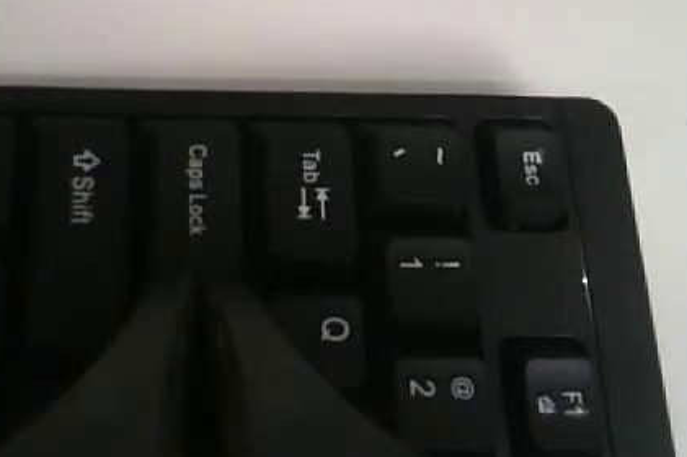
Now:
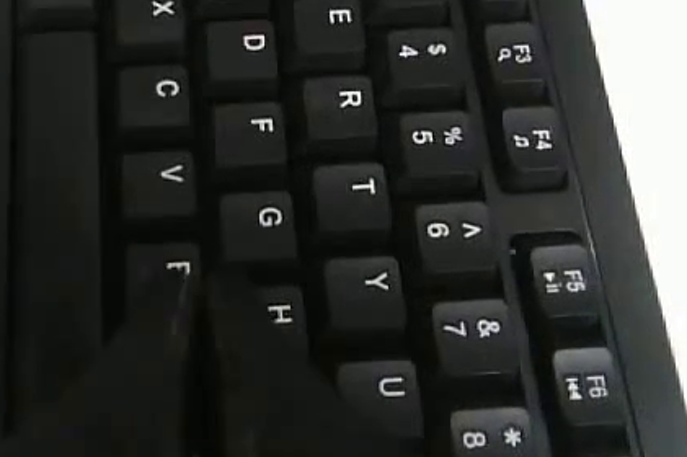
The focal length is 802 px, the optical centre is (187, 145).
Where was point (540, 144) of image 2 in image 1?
out of view
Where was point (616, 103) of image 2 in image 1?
out of view
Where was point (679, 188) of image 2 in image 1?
out of view
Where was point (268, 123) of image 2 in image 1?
out of view
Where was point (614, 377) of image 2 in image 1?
out of view
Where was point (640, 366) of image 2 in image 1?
out of view
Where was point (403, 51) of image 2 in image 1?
out of view
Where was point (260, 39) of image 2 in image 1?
out of view
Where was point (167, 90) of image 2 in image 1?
out of view
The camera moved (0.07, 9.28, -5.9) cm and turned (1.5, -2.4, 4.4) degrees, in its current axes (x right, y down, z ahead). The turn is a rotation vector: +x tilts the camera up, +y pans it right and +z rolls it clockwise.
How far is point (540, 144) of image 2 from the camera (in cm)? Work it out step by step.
In image 1: out of view, so can't triangulate
Depth by eye ≈ 16.2 cm
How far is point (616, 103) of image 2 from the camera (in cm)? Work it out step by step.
In image 1: out of view, so can't triangulate
Depth by eye ≈ 19.1 cm
